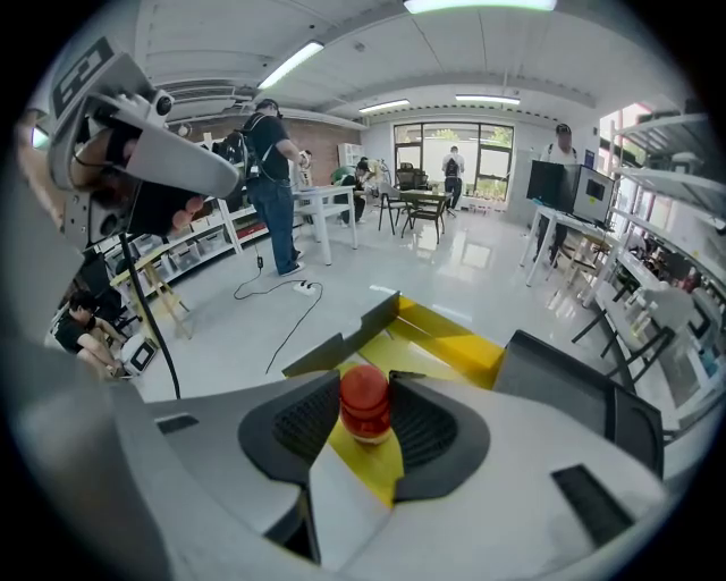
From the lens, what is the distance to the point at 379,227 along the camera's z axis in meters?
2.896

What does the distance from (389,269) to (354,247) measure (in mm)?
732

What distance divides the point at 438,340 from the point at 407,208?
8.285 ft

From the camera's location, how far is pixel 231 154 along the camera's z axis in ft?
6.423

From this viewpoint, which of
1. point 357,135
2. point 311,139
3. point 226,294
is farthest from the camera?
point 357,135

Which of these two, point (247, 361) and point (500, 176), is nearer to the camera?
point (247, 361)

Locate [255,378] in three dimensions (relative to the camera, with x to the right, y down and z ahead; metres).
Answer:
(-0.664, 0.566, 0.876)

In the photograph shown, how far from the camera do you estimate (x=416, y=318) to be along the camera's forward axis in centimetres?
26.4

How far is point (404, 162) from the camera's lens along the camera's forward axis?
3.822 meters

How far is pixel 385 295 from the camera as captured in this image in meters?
1.474

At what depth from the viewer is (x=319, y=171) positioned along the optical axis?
13.228 ft

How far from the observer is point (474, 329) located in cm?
109.0

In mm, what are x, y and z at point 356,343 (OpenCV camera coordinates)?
(-11, 85, 248)

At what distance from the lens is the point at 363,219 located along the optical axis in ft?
11.881

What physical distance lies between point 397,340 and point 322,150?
17.524 feet

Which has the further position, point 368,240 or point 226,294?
point 368,240

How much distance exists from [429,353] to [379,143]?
632.6cm
